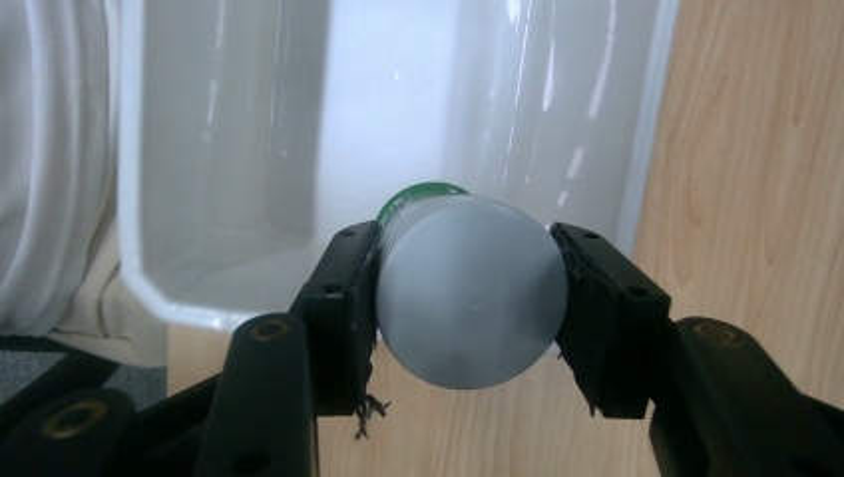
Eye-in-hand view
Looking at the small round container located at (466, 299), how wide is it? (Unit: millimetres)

around 39 mm

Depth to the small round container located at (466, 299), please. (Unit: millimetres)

around 87 mm

